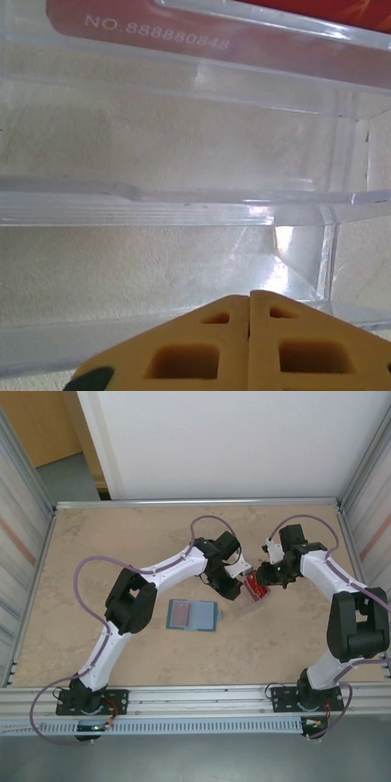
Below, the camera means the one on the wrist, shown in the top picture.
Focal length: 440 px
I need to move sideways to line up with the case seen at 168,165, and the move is 0.02 metres left.
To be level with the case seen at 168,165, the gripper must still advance 0.04 metres.
